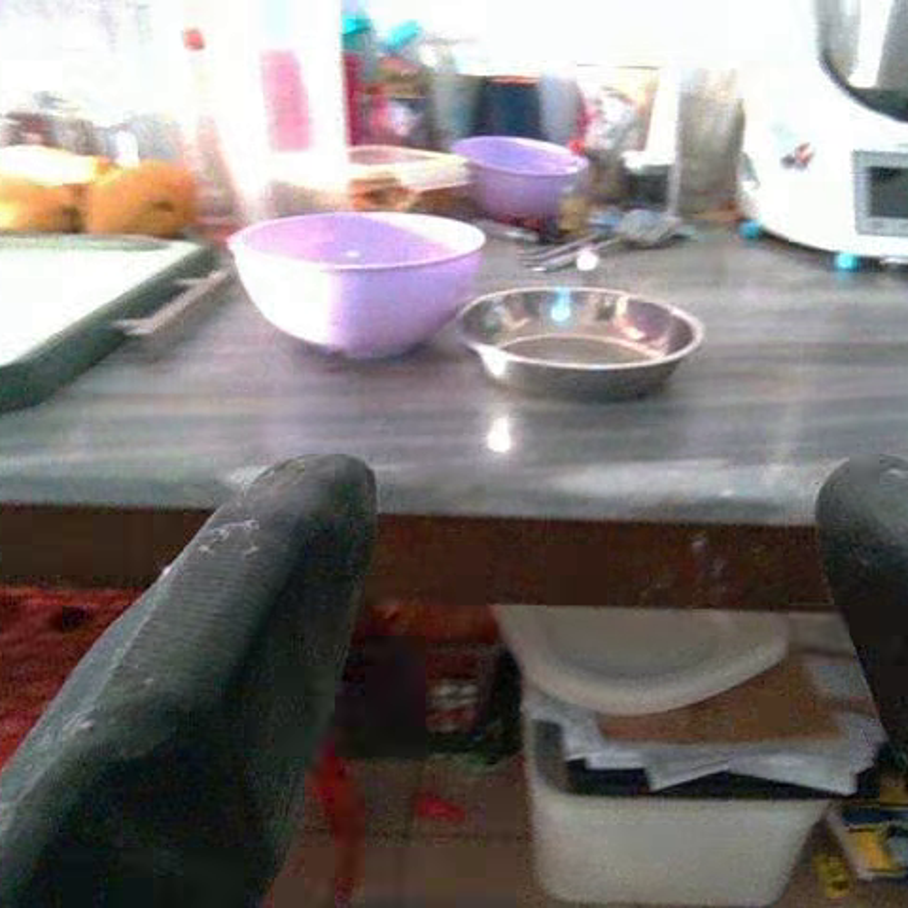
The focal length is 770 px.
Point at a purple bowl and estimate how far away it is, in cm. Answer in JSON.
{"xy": [364, 284], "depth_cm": 39.5}
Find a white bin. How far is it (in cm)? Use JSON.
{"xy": [738, 852], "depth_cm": 84.1}
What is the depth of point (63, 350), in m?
0.396
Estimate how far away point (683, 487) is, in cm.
33.6
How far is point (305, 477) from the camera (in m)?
0.088
